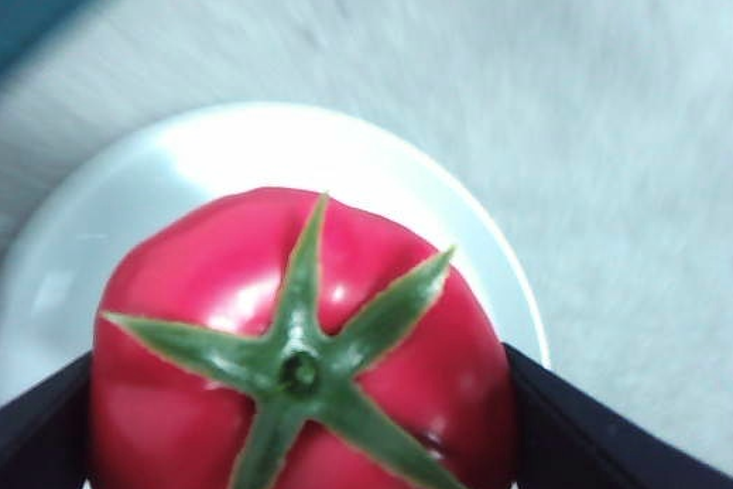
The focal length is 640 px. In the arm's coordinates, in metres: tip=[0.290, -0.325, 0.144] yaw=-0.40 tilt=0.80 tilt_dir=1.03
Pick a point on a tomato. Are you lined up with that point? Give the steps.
Tomato: pixel (298, 382)
Where the gripper would land if it went straight down: (306, 365)
Error right in the image ≈ -0.004 m
Error up in the image ≈ -0.007 m
Image right, in the arm's axes = (cos(yaw), sin(yaw)) = (cos(-0.40), sin(-0.40)) = (0.921, -0.389)
Image up, in the arm's axes = (-sin(yaw), cos(yaw)) = (0.389, 0.921)
Move = error right × image right + error up × image up = -0.004 × (0.921, -0.389) + (-0.007) × (0.389, 0.921) = (-0.006, -0.005) m
Target = tip + move = (0.290, -0.325) + (-0.006, -0.005) = (0.284, -0.330) m
Length of the move = √((-0.006)² + (-0.005)²) = 0.008 m
Lined up (within 0.02 m)? 0.008 < 0.02, so yes
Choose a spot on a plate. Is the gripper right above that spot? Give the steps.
Plate: pixel (67, 239)
Where the gripper would land if it went straight down: (306, 365)
Error right in the image ≈ -0.068 m
Error up in the image ≈ 0.059 m
Image right, in the arm's axes = (cos(yaw), sin(yaw)) = (cos(-0.40), sin(-0.40)) = (0.921, -0.389)
Image up, in the arm's axes = (-sin(yaw), cos(yaw)) = (0.389, 0.921)
Move = error right × image right + error up × image up = -0.068 × (0.921, -0.389) + 0.059 × (0.389, 0.921) = (-0.040, 0.081) m
Target = tip + move = (0.290, -0.325) + (-0.040, 0.081) = (0.250, -0.244) m
Length of the move = √((-0.040)² + 0.081²) = 0.090 m
Lined up (within 0.02 m)? 0.090 ≥ 0.02, so no
